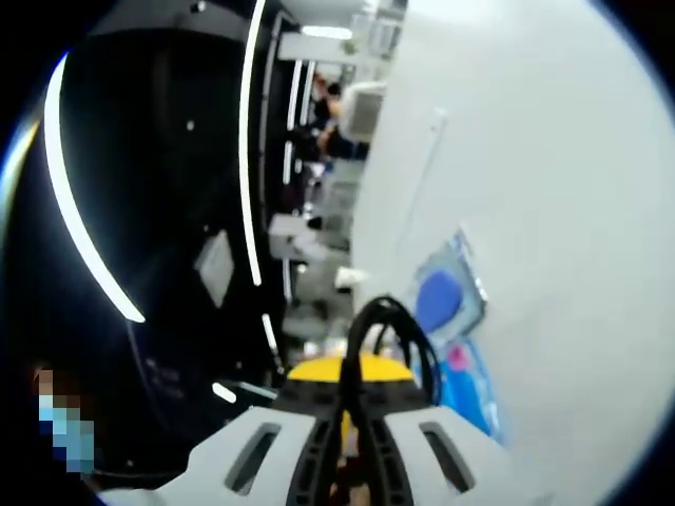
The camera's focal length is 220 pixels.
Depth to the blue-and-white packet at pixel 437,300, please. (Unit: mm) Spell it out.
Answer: two hundred seventy-four millimetres
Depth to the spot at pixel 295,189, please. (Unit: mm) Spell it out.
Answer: four thousand three hundred sixteen millimetres
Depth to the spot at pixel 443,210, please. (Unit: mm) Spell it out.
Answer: three hundred four millimetres
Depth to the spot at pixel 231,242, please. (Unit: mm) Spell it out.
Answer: three thousand six hundred four millimetres
